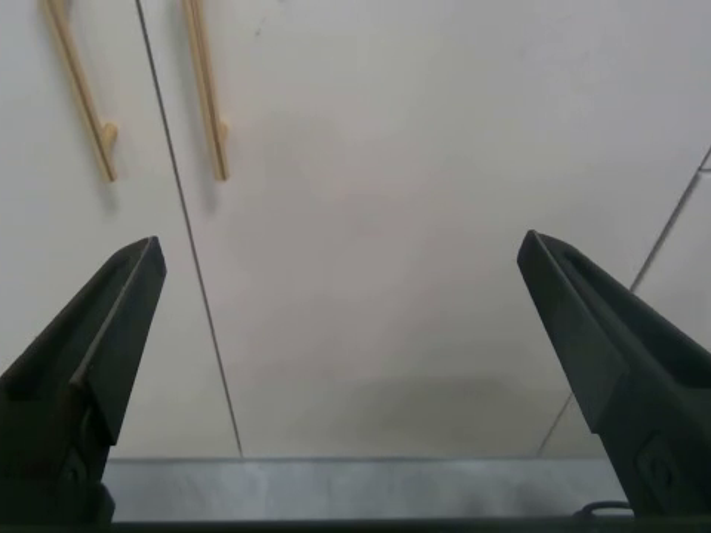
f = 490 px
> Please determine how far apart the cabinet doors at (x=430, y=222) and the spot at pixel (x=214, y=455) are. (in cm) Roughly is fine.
Approximately 45 cm.
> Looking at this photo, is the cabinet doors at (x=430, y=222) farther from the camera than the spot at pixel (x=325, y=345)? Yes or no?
no
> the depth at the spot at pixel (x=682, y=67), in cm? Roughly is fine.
It's about 33 cm away.
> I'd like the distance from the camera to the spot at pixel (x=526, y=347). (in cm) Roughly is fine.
Maybe 51 cm.
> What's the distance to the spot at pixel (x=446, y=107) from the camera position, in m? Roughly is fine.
The camera is 0.33 m from the spot at pixel (x=446, y=107).
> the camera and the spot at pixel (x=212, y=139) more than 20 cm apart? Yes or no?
yes
